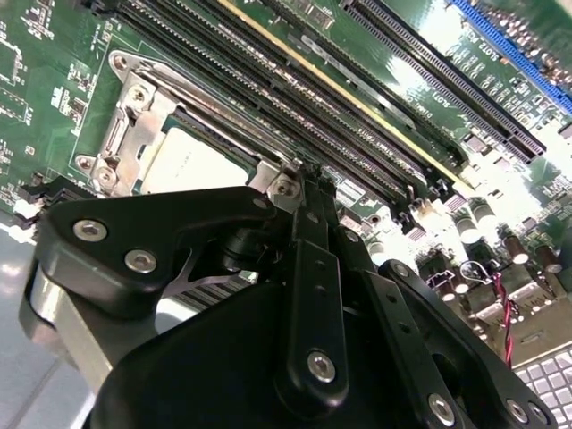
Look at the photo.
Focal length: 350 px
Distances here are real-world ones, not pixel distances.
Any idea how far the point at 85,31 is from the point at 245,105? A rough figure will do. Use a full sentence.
The Euclidean distance from the point at 85,31 to the point at 245,105 measures 7cm.
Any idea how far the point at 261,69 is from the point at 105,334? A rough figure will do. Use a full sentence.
The Euclidean distance from the point at 261,69 to the point at 105,334 measures 10cm.
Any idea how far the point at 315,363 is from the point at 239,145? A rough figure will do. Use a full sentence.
The Euclidean distance from the point at 315,363 to the point at 239,145 measures 10cm.
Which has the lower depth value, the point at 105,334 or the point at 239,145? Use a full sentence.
Of the point at 105,334 and the point at 239,145, the shallower in depth is the point at 105,334.
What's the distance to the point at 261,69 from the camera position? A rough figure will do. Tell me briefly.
The depth of the point at 261,69 is 13cm.
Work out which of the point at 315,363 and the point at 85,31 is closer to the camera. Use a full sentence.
Checking the point at 315,363 against the point at 85,31, the one with less depth is the point at 315,363.
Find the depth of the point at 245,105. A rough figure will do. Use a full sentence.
The camera sees the point at 245,105 at a depth of 14cm.
